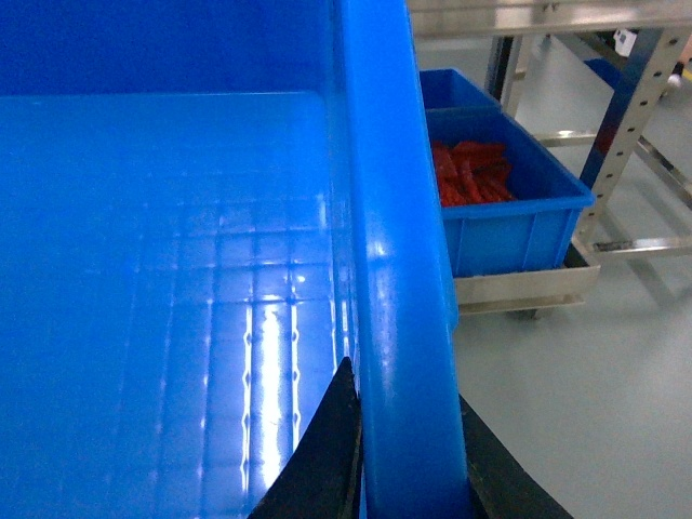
Where along the depth axis is the spot at pixel (602, 129), counting from the camera?
A. 188.1 cm
B. 86.4 cm
-> B
Can you tell how far the spot at pixel (351, 435) is from the camera?
A. 6.9 cm
B. 4.2 cm
-> A
How far is the spot at pixel (263, 257) from me, looking through this camera?
A. 25.0 cm
B. 5.8 cm
C. 12.0 cm
-> A
What is the direct line distance between the spot at pixel (602, 129) and the spot at pixel (160, 292)?
A. 92.0 cm
B. 182.7 cm
-> A
Distance of the spot at pixel (160, 292) from the lens?
A. 37.4 cm
B. 15.5 cm
C. 58.1 cm
D. 24.1 cm
-> D
The spot at pixel (136, 136) and the spot at pixel (293, 373): which one is nearer to the camera?
A. the spot at pixel (293, 373)
B. the spot at pixel (136, 136)
-> A
How far off is the spot at pixel (182, 276) from whoever took this picture?
A. 12.2 cm
B. 6.1 cm
C. 49.2 cm
D. 24.5 cm
-> D
How far is it from the spot at pixel (351, 435) over to the spot at pixel (263, 257)?
A. 19.1 cm
B. 13.1 cm
-> A
